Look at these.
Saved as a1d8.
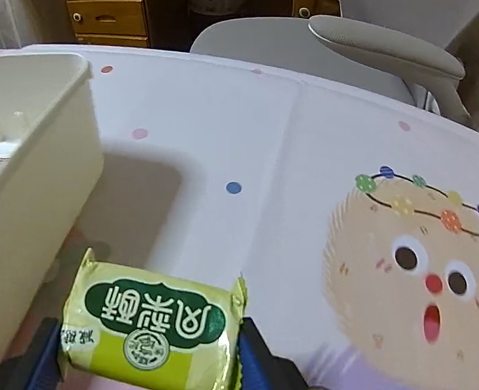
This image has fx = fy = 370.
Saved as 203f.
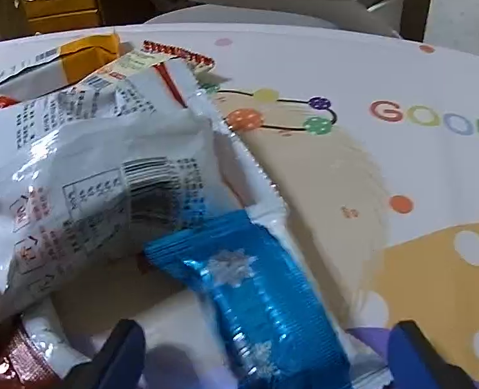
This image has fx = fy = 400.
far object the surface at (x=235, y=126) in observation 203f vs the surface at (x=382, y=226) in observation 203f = The surface at (x=235, y=126) in observation 203f
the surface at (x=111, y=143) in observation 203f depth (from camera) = 4.8 in
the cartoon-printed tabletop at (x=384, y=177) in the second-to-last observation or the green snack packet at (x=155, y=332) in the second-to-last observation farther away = The cartoon-printed tabletop
